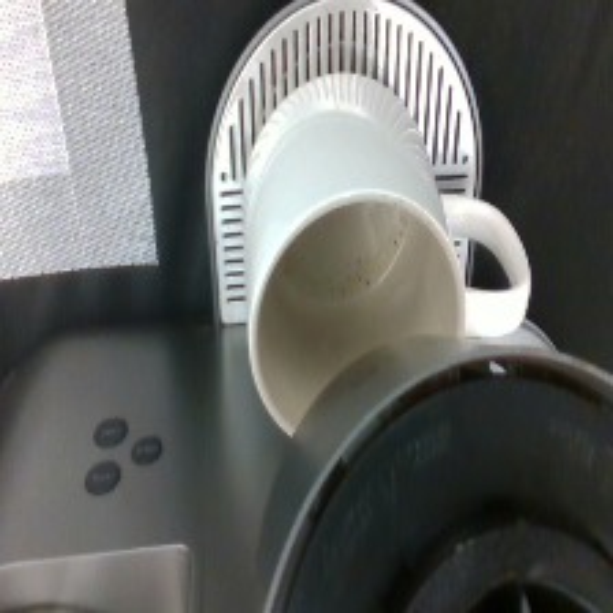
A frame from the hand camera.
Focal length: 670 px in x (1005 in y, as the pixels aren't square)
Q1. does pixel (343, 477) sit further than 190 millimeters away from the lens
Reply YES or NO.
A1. NO

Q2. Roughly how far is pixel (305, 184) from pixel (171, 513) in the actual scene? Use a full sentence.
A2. A string stretched from pixel (305, 184) to pixel (171, 513) would measure 117 millimeters.

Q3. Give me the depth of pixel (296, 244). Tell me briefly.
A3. From the lens, pixel (296, 244) is about 369 millimeters away.

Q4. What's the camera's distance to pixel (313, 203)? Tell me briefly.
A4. The range from the camera to pixel (313, 203) is 271 millimeters.

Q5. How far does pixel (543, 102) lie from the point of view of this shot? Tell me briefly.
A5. The scene depth at pixel (543, 102) is 378 millimeters.

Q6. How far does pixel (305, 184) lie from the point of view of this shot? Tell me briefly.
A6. From the lens, pixel (305, 184) is about 285 millimeters away.

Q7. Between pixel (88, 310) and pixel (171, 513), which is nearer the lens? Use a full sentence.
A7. Between pixel (171, 513) and pixel (88, 310), the one closer to the camera is pixel (171, 513).

